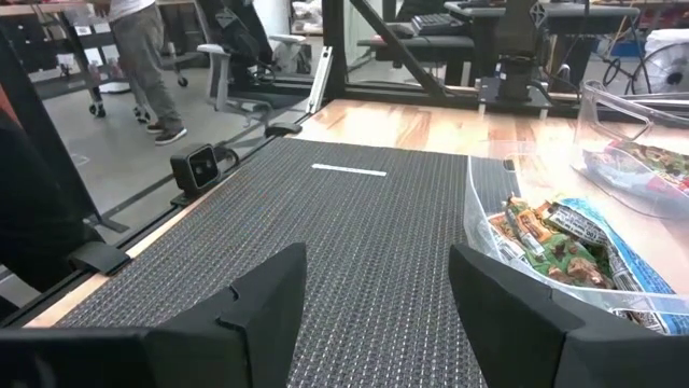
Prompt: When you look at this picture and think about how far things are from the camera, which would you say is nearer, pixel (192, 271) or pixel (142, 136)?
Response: Pixel (192, 271).

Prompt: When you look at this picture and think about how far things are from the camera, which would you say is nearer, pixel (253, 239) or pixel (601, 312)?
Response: Pixel (601, 312).

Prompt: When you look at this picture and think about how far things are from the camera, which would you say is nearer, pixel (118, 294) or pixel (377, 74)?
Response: Pixel (118, 294).

